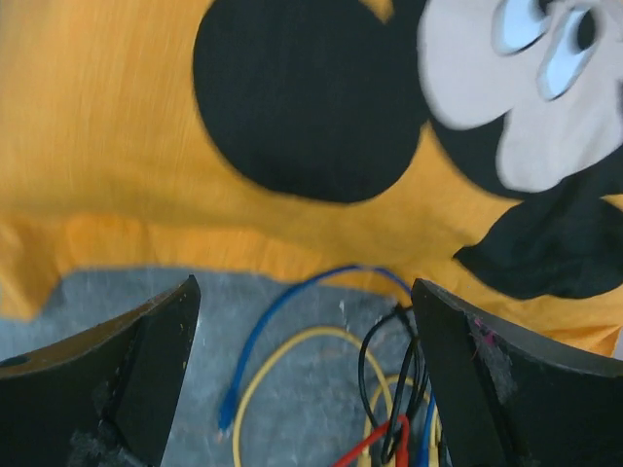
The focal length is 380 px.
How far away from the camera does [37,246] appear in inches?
10.80

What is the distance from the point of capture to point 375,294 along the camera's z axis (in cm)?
41.1

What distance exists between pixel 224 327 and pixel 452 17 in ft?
0.99

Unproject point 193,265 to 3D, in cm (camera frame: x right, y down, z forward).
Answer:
(-10.3, 2.7, 33.8)

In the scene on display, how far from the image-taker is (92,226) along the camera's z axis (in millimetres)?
299

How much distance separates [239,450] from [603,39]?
45.8 cm

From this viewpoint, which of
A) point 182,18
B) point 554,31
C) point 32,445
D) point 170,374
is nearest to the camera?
point 32,445

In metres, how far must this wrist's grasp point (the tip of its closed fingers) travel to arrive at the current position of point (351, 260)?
0.22

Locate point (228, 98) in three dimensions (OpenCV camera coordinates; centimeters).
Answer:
(-4.6, -7.6, 21.4)

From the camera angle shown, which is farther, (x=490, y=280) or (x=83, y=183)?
(x=490, y=280)

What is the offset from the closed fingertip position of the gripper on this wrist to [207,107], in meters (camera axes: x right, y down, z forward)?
(-0.055, -0.092, 0.064)

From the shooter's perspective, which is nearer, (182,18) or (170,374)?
(170,374)

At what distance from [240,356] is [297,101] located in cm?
23.7

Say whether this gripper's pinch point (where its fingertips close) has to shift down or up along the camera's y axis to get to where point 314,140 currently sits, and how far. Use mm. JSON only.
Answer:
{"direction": "up", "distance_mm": 78}

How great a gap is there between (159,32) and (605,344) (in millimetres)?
506

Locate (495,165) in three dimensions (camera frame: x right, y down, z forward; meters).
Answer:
(0.137, -0.050, 0.278)

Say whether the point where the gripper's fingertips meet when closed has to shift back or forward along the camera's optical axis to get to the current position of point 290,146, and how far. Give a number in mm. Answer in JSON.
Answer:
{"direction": "forward", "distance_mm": 84}

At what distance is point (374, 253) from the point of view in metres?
0.34

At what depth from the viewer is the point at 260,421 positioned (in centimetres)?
35.5

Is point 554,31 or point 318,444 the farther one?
point 318,444

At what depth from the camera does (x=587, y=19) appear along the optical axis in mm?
283

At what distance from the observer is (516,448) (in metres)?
0.08

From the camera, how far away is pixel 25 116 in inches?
7.95

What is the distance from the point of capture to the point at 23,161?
0.21 m

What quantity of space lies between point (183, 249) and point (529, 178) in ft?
0.94

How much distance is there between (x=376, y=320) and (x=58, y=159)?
12.59 inches

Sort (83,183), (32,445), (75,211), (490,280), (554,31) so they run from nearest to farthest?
1. (32,445)
2. (83,183)
3. (75,211)
4. (554,31)
5. (490,280)
